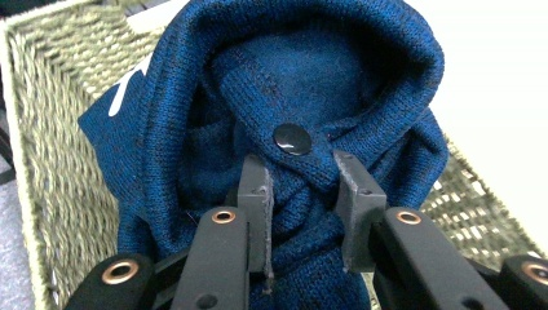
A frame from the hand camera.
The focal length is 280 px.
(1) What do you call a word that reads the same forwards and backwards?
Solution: A word that reads the same in both directions is called a palindrome.
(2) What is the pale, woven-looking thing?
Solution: It looks like a woven basket.
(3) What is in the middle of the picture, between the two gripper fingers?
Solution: Bunched dark-blue fabric
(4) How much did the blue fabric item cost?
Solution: I can't tell its price from the photo.
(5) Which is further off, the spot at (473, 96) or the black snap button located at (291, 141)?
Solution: Looking at the spot at (473, 96) and the black snap button located at (291, 141), the one further back is the spot at (473, 96).
